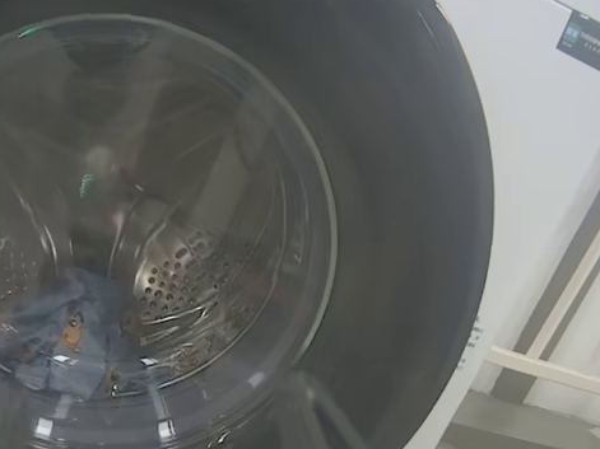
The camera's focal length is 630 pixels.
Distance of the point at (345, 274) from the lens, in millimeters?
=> Somewhere near 418 millimeters.
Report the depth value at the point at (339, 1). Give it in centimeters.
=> 35 centimeters.
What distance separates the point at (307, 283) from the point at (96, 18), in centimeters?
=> Somewhere around 22 centimeters.
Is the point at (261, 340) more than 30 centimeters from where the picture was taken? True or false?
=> true
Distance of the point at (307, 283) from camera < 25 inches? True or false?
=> true
